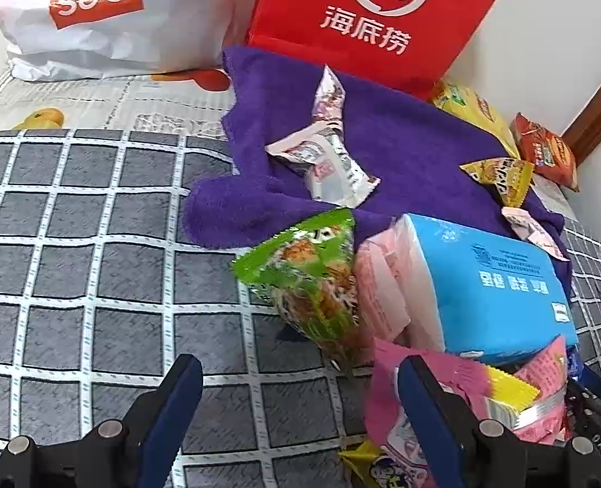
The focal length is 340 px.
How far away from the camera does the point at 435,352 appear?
0.457ft

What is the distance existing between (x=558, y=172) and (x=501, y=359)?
0.547m

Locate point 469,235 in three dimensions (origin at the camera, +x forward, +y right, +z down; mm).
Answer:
(193, 104, -7)

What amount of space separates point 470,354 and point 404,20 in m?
0.327

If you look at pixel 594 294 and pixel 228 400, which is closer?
pixel 228 400

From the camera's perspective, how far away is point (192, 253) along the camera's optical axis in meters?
0.193

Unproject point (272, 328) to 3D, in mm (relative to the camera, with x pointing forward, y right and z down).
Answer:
(182, -15, 46)

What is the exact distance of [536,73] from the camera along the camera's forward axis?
0.461m

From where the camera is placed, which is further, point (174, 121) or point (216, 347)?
point (174, 121)

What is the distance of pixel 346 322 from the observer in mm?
157

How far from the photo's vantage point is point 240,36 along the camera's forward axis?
0.336 m

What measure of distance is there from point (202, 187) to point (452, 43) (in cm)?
32.7

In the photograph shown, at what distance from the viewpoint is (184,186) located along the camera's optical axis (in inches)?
8.36

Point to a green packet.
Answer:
(306, 275)

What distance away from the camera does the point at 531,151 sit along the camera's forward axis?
1.605 ft

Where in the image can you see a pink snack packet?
(395,453)

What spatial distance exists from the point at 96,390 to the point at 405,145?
345 mm

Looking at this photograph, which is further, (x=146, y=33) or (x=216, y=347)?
(x=146, y=33)

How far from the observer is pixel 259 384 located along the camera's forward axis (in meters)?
0.161
